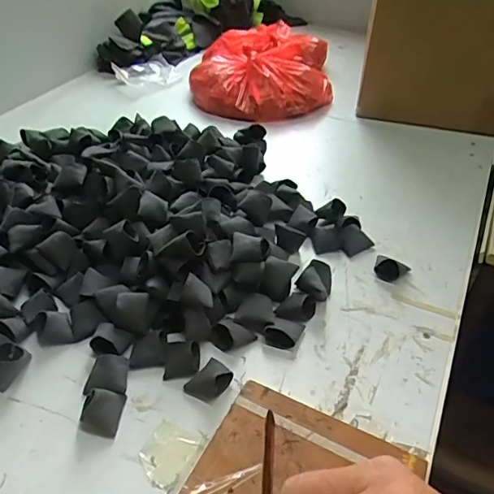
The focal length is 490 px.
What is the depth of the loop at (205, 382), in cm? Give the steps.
Endpoints: (223, 363), (191, 396)
Real size ≈ 4.5 cm
Apparent size = √((223 - 191)² + (396 - 363)²) = 46 px
Distance = focal length × real size / apparent size = 490 × 4.5 / 46 = 47.9 cm
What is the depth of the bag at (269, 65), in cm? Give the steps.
Endpoints: (189, 82), (331, 83)
Real size ≈ 29.1 cm
Apparent size = √((331 - 189)² + (83 - 82)²) = 142 px
Distance = focal length × real size / apparent size = 490 × 29.1 / 142 = 100.4 cm
